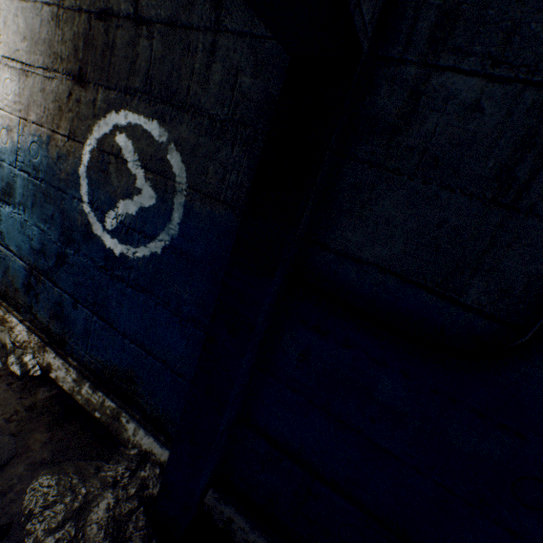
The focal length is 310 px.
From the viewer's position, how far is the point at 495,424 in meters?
1.09

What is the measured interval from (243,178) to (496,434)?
1337 millimetres

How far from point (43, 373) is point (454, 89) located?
9.17 ft

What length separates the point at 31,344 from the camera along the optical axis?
221 centimetres

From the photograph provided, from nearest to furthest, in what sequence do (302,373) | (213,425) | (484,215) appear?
(484,215), (213,425), (302,373)

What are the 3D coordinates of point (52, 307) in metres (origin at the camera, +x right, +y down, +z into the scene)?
(-1.56, 0.25, 2.12)

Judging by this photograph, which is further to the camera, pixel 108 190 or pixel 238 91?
pixel 108 190

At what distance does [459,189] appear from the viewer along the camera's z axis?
1014 millimetres

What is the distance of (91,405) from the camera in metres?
1.97

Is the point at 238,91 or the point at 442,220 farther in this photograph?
the point at 238,91

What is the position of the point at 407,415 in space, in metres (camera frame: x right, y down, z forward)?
(0.52, 0.55, 1.21)

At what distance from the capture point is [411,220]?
1.09 metres

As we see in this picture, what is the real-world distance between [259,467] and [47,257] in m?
1.90

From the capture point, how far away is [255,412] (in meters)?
1.52

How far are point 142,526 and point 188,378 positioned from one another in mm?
687

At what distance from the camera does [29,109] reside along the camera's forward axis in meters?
1.89

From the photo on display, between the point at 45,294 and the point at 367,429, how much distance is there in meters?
2.23

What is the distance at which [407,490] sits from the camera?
1261 millimetres

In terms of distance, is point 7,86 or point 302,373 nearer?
point 302,373

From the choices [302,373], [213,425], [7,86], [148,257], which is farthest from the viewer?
[7,86]

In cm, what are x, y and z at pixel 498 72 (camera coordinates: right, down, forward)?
(67, -59, 91)

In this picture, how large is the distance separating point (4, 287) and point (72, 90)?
1.67 m

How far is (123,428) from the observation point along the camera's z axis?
1886 mm
